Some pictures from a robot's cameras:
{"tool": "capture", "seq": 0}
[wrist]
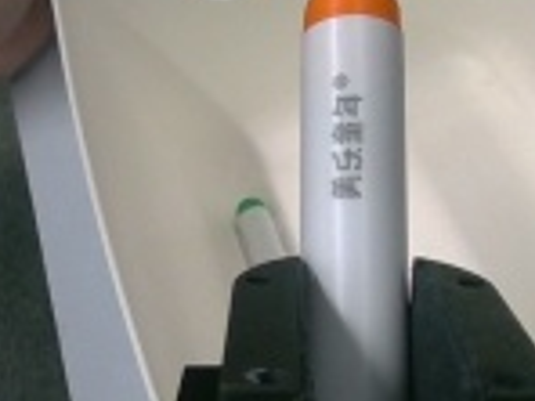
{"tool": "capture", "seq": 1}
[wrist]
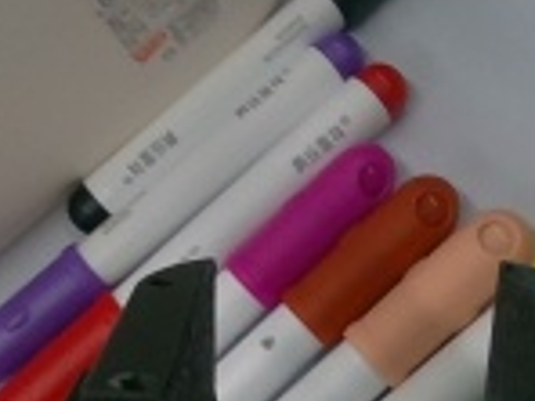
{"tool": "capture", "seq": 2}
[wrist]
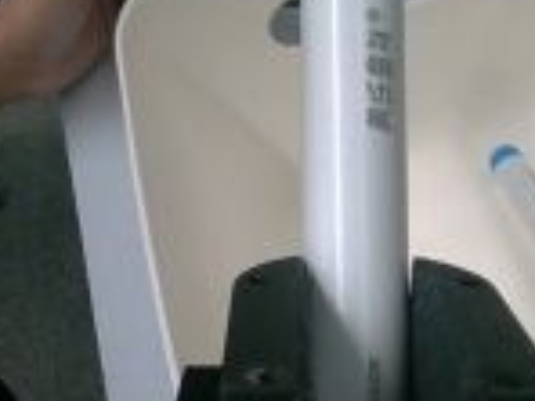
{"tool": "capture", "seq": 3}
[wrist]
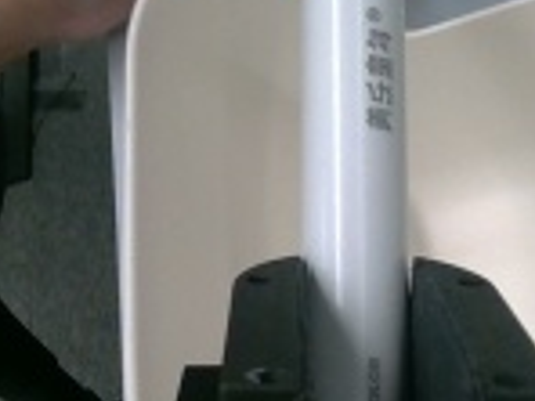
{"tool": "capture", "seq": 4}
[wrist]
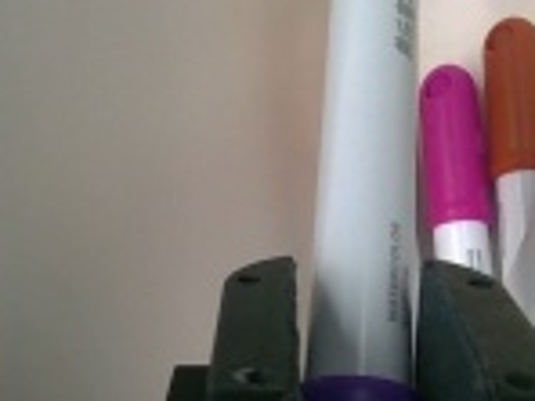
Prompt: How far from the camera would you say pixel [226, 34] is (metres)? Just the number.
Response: 0.180

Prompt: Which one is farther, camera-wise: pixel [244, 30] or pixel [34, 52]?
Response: pixel [244, 30]

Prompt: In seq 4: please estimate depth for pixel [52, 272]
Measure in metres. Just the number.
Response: 0.104

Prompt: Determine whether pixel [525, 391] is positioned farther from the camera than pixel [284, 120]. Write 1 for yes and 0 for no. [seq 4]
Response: 0

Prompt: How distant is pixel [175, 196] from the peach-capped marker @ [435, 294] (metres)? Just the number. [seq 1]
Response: 0.069

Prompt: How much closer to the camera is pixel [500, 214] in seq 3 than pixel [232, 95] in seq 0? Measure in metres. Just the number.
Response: 0.113

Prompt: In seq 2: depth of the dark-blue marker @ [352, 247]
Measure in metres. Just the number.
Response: 0.100

